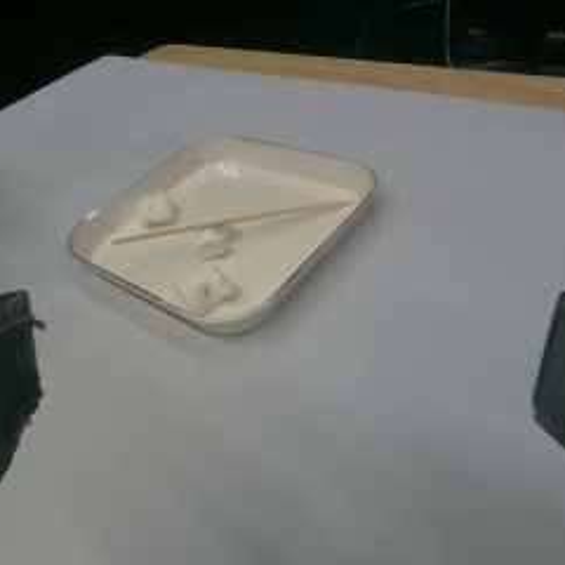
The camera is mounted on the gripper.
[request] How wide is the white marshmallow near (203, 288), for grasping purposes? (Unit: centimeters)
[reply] 2.4 cm
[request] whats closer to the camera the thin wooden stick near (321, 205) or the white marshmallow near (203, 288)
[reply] The white marshmallow
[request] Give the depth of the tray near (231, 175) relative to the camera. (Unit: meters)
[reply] 0.364 m
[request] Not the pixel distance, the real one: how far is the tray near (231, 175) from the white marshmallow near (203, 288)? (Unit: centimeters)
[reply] 13.0 cm
